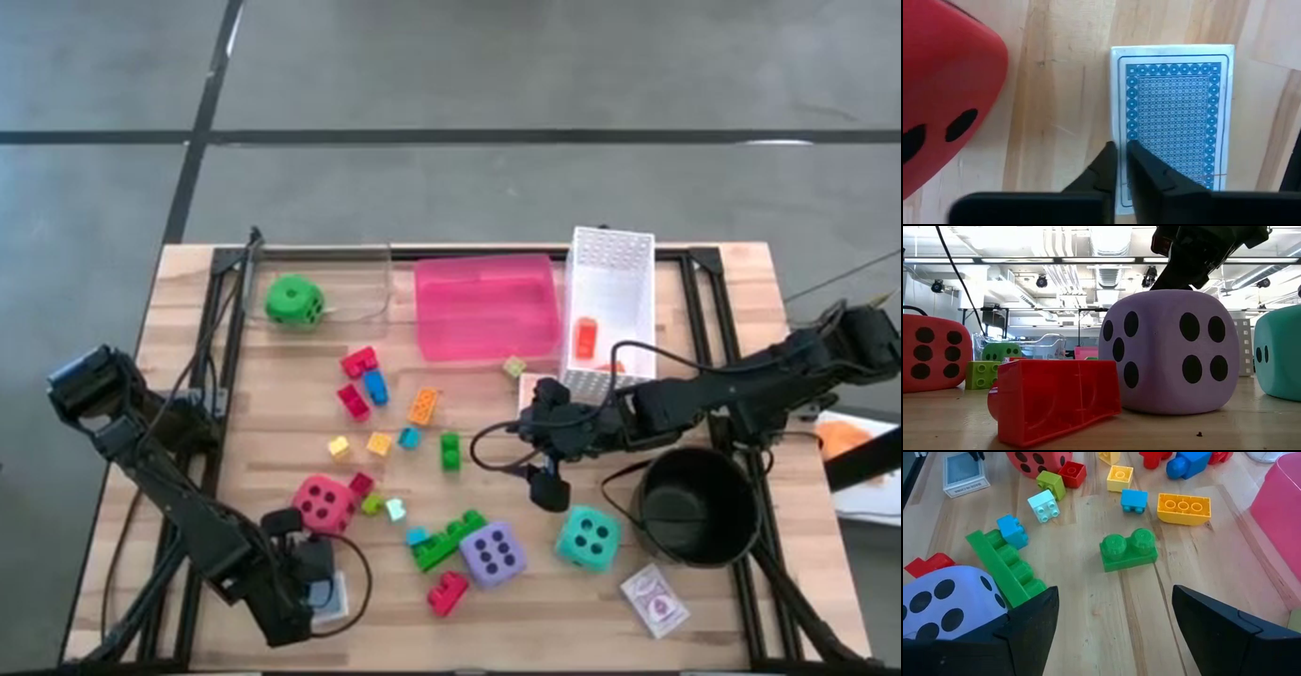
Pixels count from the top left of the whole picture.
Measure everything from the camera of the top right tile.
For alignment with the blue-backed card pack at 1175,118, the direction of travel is right.
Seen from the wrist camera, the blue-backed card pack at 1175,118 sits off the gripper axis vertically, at 15 millimetres up.
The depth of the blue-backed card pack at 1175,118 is 111 millimetres.
